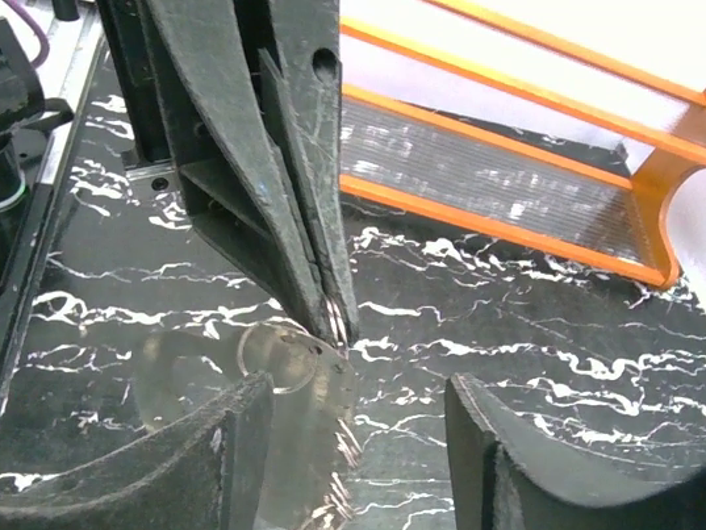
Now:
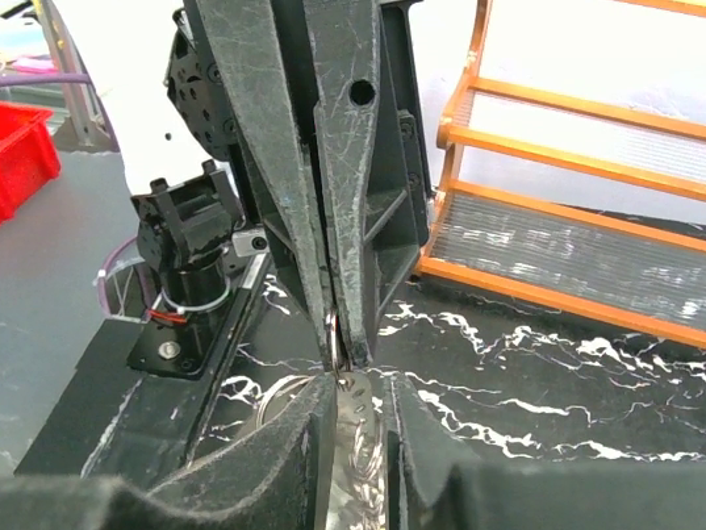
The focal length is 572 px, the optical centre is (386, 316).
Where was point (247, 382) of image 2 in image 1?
[67, 298]
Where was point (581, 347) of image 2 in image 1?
[426, 249]
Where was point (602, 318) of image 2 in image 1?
[444, 219]
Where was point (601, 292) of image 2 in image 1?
[440, 193]
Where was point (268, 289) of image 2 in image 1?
[78, 186]
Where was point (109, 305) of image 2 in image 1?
out of view
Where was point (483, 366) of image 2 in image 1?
hidden
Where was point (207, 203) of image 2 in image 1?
out of view
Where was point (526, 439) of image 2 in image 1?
[384, 342]
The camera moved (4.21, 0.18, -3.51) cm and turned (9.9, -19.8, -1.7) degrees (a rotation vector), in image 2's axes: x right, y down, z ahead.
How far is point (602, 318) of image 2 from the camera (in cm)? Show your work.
Same point in image 1: (444, 219)
Lens distortion: small
With the camera's turn undone = (444, 219) rotated by (-9.9, 19.8, 1.7) degrees = (660, 320)
Shift in x = 660 - 602 = 58 px
Pixels from centre = 660 - 386 = 274 px
Depth = (focal length × move right - pixels from centre × move ahead) / shift = (572 × 4.21 - 274 × (-3.51)) / 58 = (2408.12 - (-961.74)) / 58 = 3369.86 / 58 = 58.1 cm
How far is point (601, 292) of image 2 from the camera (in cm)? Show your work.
Same point in image 1: (440, 193)
Lens distortion: small
With the camera's turn undone = (440, 193) rotated by (-9.9, 19.8, 1.7) degrees = (654, 292)
Shift in x = 654 - 601 = 53 px
Pixels from centre = 654 - 386 = 268 px
Depth = (focal length × move right - pixels from centre × move ahead) / shift = (572 × 4.21 - 268 × (-3.51)) / 53 = (2408.12 - (-940.68)) / 53 = 3348.8 / 53 = 63.2 cm
